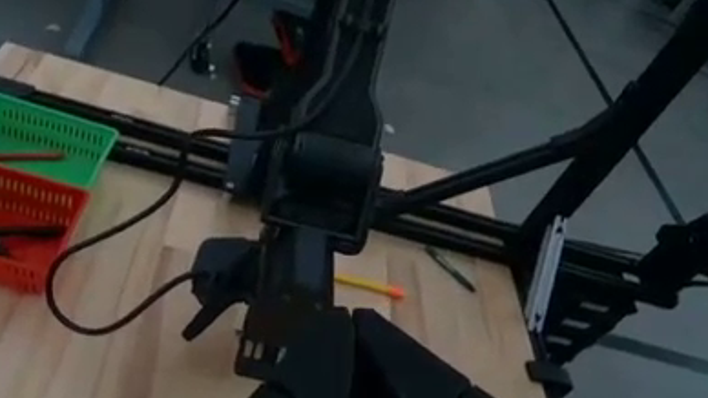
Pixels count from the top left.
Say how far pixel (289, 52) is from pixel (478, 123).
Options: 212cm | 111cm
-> 111cm
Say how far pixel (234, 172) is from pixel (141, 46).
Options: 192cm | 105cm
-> 192cm
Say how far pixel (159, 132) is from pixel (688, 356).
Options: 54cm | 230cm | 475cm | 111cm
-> 230cm
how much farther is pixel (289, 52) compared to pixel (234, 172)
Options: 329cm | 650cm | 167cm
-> 167cm
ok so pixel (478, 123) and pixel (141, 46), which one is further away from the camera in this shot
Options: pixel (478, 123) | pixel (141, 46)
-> pixel (478, 123)
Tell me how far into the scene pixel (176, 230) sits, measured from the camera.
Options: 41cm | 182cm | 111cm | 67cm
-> 67cm
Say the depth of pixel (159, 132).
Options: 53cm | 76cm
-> 76cm
